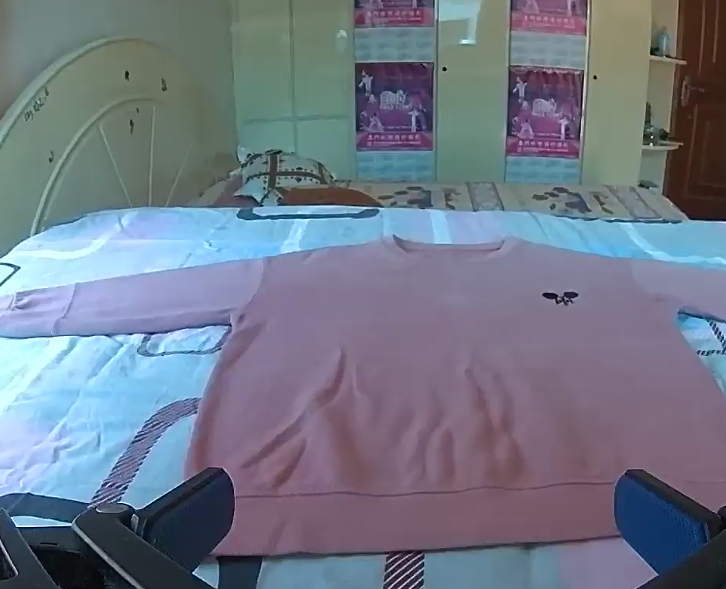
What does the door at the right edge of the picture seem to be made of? Brown wood
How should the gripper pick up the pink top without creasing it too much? Pinch the hem gently and lift slowly
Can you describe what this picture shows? A pink long-sleeved sweatshirt is spread out flat on a bed with a patterned light blue cover, with two dark gripper fingers in front and cabinets, shelves and a door behind.
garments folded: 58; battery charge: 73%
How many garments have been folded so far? 58 garments have been folded so far.
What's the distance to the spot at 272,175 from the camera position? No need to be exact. About 2.1 m
